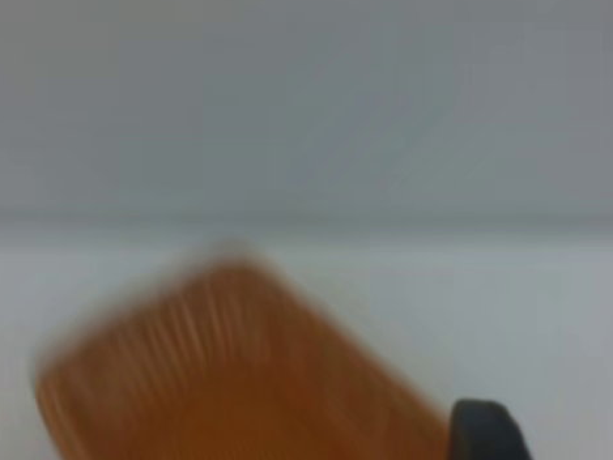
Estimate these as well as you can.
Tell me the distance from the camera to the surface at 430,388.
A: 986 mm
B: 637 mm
B
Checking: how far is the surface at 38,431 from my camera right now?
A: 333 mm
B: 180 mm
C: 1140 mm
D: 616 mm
D
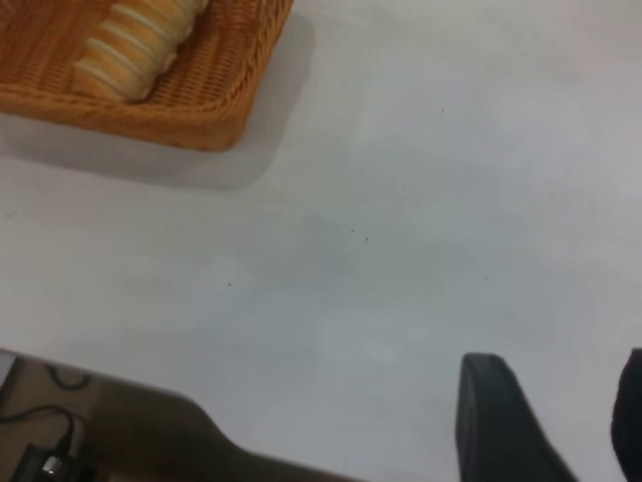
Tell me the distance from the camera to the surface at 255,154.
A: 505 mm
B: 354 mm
A
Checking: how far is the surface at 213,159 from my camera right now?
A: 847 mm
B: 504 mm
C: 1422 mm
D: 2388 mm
B
